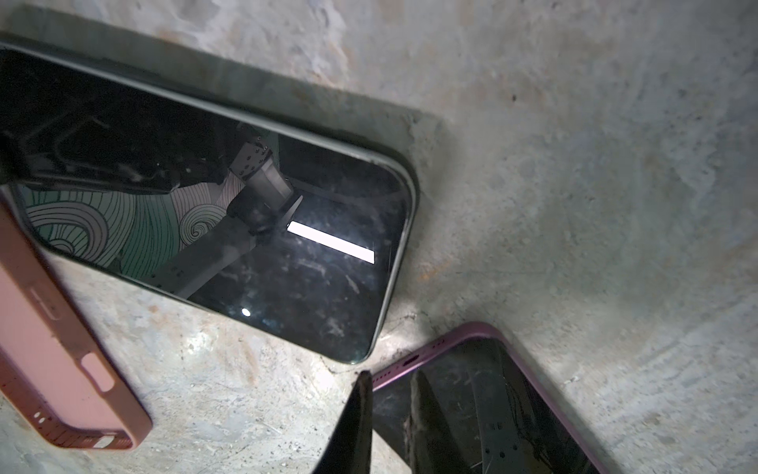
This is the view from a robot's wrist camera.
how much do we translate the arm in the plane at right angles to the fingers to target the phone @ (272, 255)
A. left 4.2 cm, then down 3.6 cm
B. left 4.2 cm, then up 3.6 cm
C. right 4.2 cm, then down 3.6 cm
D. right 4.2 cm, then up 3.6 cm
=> B
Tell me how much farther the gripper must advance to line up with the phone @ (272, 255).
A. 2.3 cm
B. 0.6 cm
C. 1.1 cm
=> A
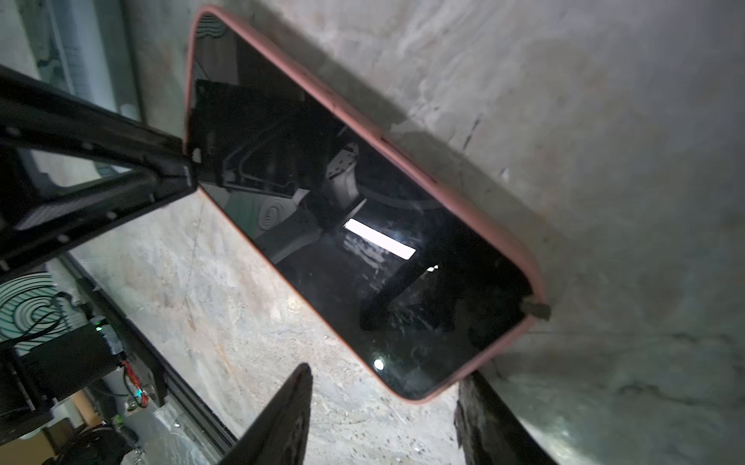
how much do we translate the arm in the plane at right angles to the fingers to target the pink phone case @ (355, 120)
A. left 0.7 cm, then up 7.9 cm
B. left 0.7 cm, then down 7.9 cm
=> A
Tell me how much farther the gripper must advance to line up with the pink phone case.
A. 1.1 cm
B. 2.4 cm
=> B
